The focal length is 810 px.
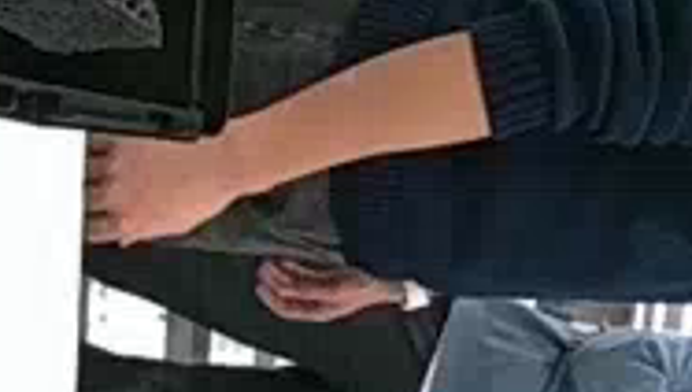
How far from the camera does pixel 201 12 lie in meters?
0.463

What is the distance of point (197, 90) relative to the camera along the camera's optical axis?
0.460 m

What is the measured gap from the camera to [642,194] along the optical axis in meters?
0.650

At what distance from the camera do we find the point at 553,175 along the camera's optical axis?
2.209 feet

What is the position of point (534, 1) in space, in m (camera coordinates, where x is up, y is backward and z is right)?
(0.144, -0.604, 0.142)

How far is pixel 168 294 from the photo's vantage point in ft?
4.827

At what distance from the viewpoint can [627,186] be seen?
2.145 feet

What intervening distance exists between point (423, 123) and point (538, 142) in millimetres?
120

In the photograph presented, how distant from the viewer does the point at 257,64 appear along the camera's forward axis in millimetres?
761

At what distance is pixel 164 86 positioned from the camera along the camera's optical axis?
1.521ft

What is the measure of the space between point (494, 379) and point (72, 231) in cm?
90.9

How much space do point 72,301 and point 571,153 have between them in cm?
40.5

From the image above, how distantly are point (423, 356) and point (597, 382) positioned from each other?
11.72 inches

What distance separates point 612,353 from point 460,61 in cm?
84.5

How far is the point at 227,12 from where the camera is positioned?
1.532ft

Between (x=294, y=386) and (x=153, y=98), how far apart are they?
1071 millimetres

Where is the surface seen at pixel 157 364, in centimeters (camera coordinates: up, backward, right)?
(-33.7, -162.8, -36.7)

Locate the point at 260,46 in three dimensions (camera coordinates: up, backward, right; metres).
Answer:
(0.132, -0.760, -0.072)
